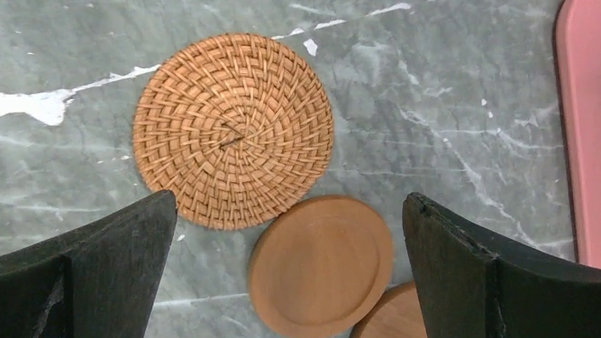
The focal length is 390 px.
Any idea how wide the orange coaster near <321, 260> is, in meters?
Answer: Around 0.089 m, I'd say.
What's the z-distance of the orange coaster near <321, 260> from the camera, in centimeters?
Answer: Roughly 22.5 cm from the viewpoint.
